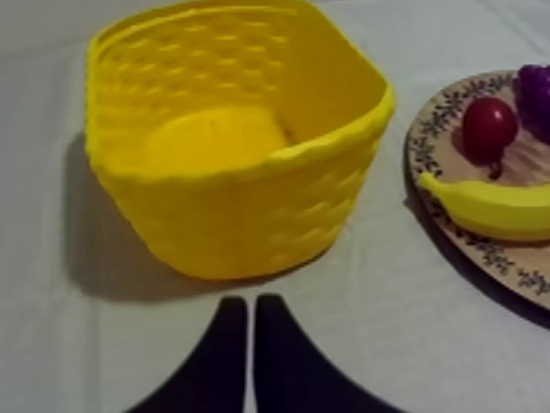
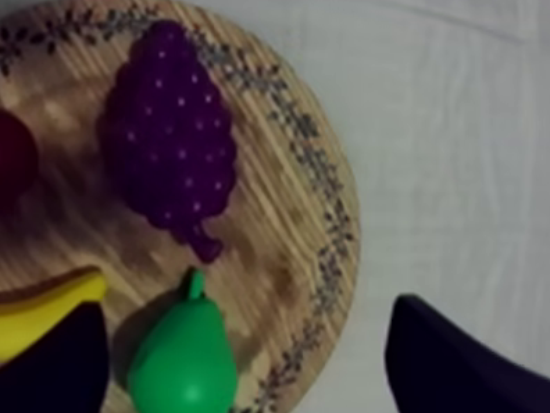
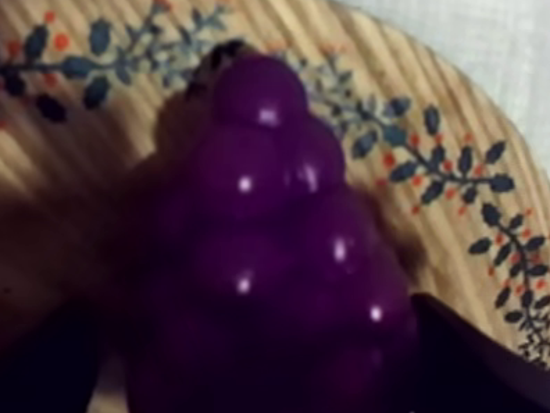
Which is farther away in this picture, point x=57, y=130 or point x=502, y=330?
point x=502, y=330

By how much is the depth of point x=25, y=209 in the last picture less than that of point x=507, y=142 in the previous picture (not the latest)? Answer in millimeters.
321

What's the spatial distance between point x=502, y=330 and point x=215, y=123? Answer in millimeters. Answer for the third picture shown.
125

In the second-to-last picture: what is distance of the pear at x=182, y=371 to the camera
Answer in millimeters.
289

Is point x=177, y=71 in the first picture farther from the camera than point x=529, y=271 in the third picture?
Yep

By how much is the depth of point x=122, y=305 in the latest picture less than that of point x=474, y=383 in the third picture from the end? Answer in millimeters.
163

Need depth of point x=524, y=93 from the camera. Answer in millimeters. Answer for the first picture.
482

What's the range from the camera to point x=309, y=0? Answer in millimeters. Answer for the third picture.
117

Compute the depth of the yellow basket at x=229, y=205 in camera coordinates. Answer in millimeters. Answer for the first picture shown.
296

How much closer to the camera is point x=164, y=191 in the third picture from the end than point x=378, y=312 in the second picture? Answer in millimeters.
118

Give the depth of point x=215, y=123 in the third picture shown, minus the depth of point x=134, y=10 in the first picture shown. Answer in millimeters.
-547

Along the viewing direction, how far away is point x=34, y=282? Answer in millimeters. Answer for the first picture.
367

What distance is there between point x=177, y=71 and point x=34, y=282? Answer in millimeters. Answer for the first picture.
225

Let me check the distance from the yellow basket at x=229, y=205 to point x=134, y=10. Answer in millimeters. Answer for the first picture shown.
466

